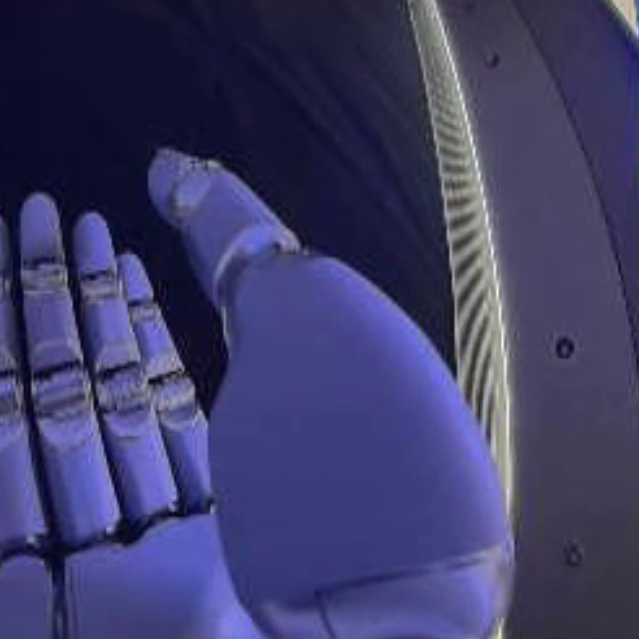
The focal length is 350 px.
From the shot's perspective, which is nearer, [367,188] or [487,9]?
[367,188]

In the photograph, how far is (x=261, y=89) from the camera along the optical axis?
0.895m

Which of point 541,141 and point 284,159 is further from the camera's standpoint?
point 541,141

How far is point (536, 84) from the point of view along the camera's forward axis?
163.1cm

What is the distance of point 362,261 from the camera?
1155 millimetres

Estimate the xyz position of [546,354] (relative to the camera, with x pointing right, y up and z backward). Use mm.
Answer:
(1103, -137, -1538)

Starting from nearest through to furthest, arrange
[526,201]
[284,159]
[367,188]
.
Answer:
[284,159] < [367,188] < [526,201]

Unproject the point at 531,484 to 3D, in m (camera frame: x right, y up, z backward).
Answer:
(1.033, -0.619, -1.492)

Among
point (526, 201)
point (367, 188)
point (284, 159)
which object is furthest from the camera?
point (526, 201)

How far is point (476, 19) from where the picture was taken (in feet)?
6.290

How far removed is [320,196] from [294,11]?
611mm

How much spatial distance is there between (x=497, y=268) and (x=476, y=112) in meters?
0.783

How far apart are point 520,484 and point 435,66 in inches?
80.90

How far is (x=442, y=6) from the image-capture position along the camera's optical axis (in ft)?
6.946

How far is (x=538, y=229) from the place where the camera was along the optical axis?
161.4 centimetres

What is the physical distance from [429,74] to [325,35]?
3.997ft

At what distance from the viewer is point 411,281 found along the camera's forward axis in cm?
142.7

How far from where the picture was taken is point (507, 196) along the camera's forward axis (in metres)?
1.750

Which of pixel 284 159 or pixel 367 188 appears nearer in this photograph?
pixel 284 159

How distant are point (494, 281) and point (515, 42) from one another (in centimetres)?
117.1

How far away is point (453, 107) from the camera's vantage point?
2.008 meters

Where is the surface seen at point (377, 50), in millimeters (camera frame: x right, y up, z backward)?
(345, 1093, -1610)

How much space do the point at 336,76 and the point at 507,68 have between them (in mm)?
1271
